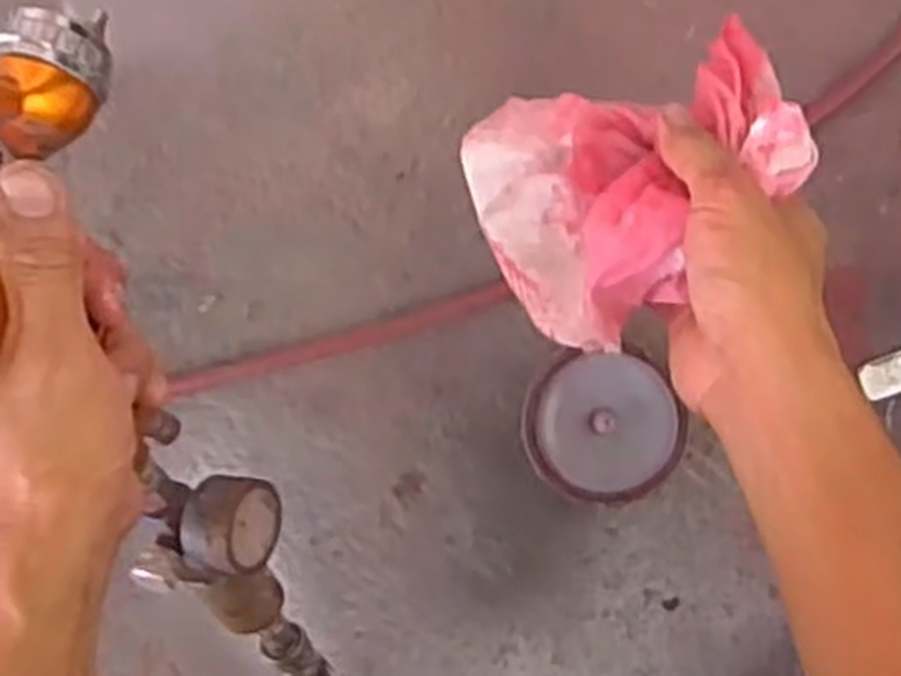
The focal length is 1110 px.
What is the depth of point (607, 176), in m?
0.455
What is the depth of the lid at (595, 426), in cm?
71.6
